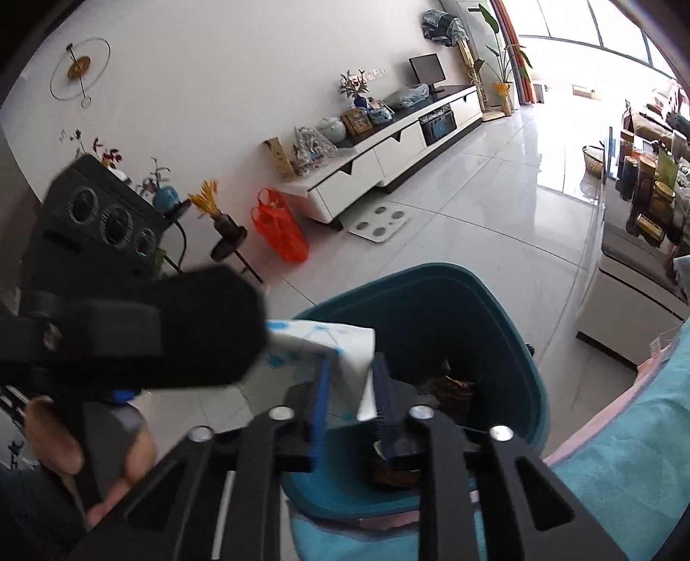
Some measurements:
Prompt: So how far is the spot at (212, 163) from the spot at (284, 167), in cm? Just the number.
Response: 43.2

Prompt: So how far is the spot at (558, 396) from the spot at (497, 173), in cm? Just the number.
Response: 145.8

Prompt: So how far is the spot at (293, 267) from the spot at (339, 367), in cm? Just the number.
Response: 148.0

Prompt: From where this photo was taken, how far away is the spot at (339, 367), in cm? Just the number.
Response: 11.0

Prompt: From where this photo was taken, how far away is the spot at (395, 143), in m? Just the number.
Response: 1.504

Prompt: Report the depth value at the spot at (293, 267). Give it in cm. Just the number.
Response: 153.9

